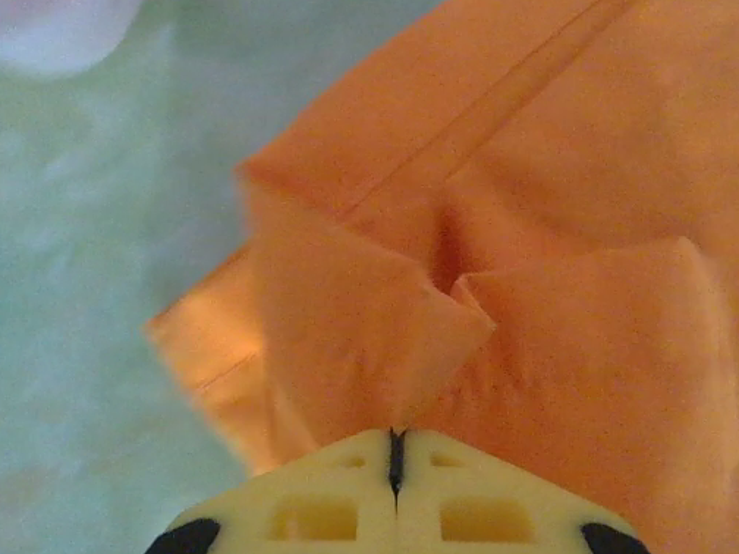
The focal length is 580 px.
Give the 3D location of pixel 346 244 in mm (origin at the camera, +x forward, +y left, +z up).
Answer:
(122, 5, 7)

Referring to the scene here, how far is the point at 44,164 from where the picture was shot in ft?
0.43

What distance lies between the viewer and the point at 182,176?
12.9cm

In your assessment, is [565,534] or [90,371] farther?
[90,371]

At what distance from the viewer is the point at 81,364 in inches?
4.93

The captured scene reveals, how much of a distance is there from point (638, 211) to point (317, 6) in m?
0.09

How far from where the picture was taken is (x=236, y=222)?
5.06 inches

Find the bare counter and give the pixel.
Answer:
[54,336]

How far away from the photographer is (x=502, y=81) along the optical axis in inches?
5.06

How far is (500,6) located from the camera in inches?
5.16

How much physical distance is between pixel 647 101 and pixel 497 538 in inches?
4.01

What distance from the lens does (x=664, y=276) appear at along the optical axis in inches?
4.76

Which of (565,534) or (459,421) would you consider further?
(459,421)

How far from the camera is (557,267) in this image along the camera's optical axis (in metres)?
0.12

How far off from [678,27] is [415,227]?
0.258ft

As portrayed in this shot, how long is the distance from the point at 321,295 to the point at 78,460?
61mm

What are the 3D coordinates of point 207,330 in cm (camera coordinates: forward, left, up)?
(12.5, 3.4, -1.1)
